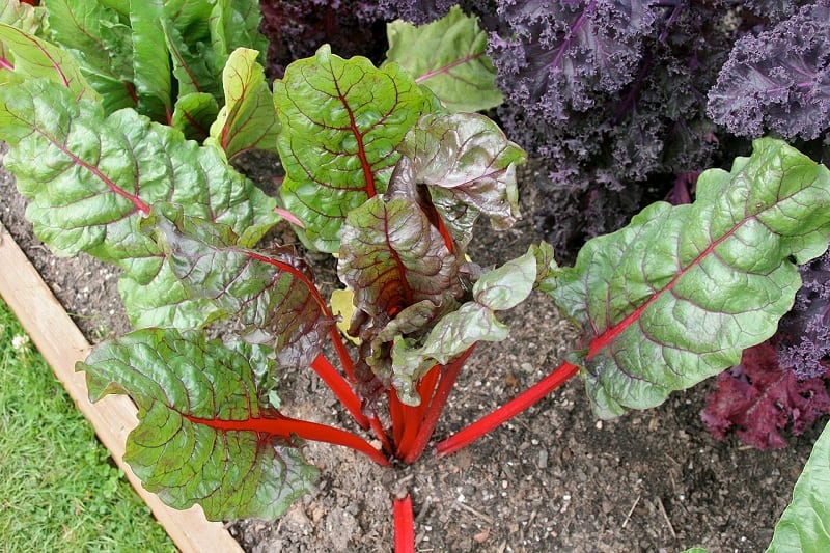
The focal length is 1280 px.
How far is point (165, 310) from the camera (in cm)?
124.9
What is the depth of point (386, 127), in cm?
114.5
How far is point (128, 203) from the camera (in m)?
1.206
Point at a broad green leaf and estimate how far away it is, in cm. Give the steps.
Location: (202, 424)
Edges: (107, 341), (287, 505)
Span in the image = √((287 − 107)² + (505 − 341)²) = 244 px
Actual span ≈ 21.0 cm
Distance from the camera = focal length × actual span ÷ span in the image = 1280 × 21.0 ÷ 244 = 110.2 cm
